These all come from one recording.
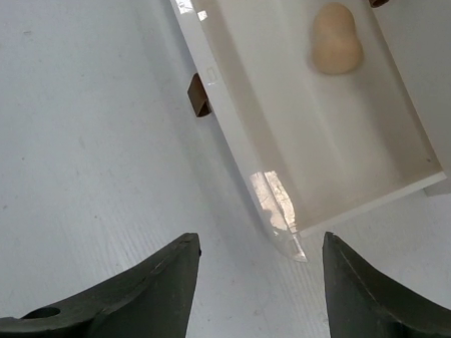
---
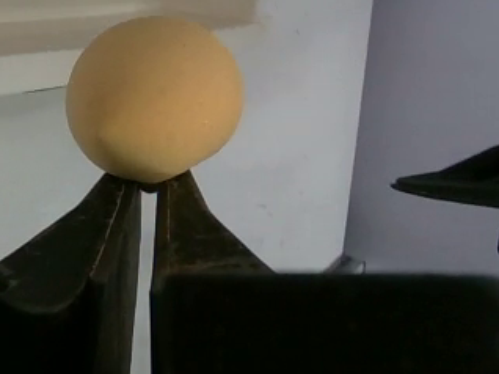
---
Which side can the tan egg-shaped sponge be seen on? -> left
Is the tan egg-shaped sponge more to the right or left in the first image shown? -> right
